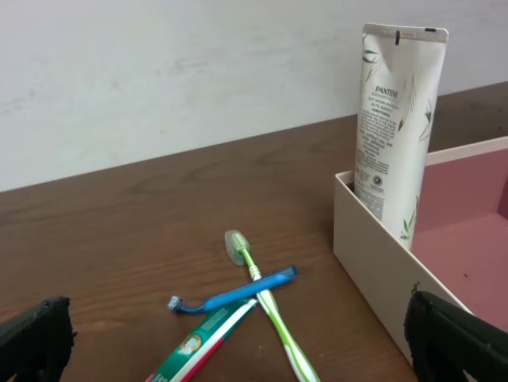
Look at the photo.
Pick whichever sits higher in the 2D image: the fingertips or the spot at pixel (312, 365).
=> the fingertips
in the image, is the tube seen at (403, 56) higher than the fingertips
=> yes
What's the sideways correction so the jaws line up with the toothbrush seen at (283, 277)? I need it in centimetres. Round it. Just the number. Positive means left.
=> -5
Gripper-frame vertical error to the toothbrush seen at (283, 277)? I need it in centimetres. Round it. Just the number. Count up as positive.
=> -14
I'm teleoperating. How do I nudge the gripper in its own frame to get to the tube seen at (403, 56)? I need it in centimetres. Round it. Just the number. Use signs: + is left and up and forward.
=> -11, 5, 17
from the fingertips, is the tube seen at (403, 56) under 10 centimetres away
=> no
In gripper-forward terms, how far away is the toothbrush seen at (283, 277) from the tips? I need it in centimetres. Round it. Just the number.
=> 18
